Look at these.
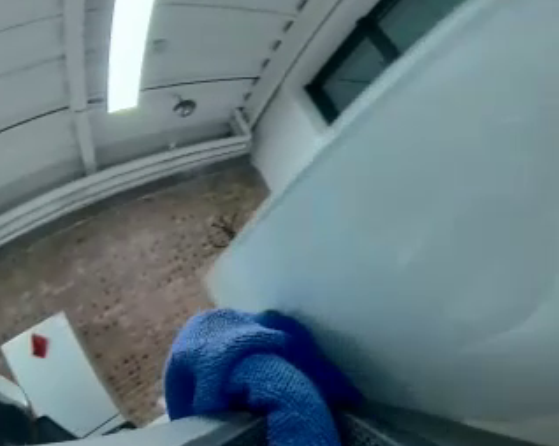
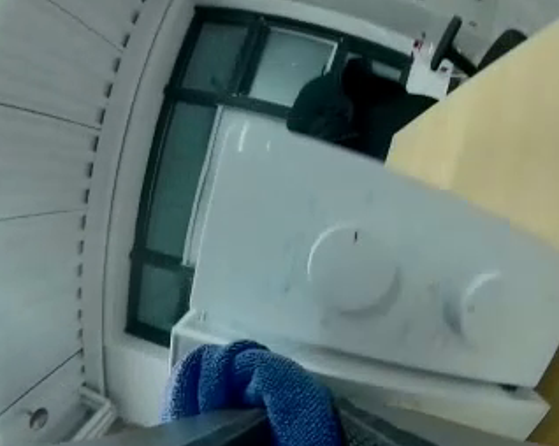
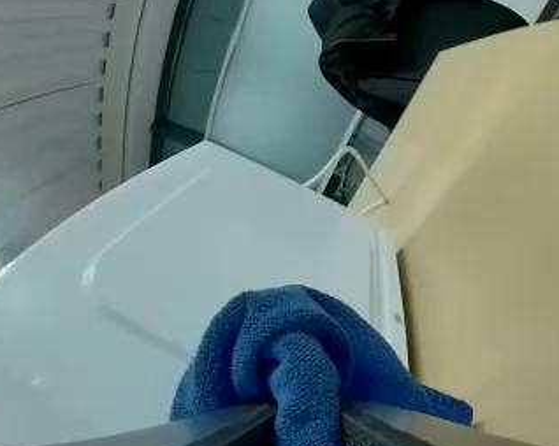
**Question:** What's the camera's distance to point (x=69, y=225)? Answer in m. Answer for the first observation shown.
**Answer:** 2.41m

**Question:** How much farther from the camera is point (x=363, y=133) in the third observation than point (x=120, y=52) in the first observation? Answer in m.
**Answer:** 0.92m

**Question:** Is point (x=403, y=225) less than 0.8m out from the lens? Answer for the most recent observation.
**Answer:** yes

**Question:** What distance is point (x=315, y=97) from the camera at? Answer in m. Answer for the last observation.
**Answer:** 2.28m

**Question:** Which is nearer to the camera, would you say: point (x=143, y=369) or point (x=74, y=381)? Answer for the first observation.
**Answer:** point (x=74, y=381)

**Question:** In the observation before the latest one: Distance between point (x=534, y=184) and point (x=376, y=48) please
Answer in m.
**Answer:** 2.98m

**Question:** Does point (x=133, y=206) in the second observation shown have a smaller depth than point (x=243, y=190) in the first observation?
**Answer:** yes

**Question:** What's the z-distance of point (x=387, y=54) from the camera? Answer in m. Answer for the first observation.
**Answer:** 2.21m

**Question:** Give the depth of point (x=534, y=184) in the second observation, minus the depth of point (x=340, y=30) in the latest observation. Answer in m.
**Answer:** -0.46m

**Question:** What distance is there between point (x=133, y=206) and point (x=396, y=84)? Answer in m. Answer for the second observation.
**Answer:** 2.61m

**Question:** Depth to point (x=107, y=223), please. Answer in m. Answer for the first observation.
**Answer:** 2.59m

